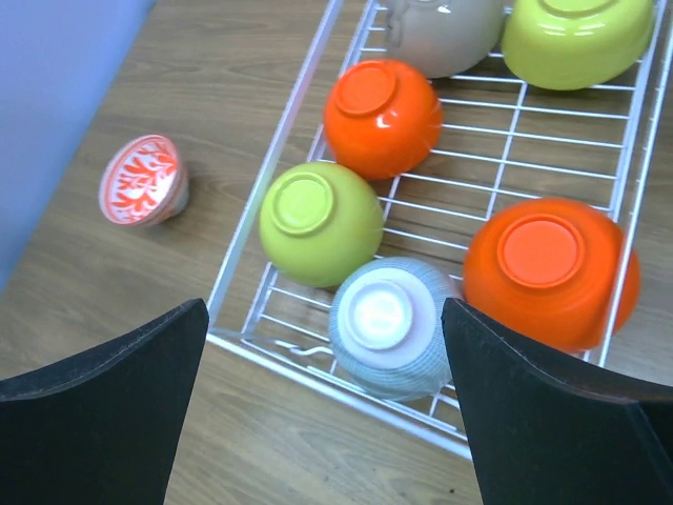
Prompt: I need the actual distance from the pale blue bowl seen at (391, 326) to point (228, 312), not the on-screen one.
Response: 23.1 centimeters

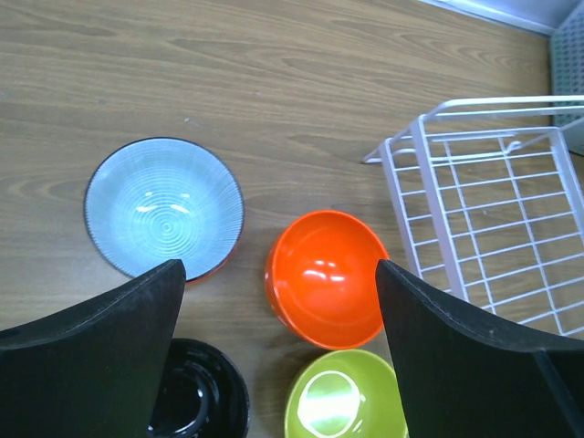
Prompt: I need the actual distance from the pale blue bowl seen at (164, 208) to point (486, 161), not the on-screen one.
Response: 40.0 centimeters

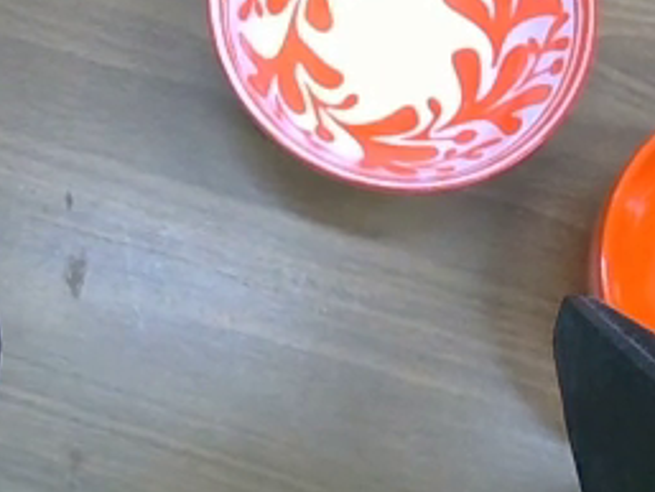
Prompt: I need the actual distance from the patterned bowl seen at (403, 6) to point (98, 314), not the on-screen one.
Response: 14.4 centimeters

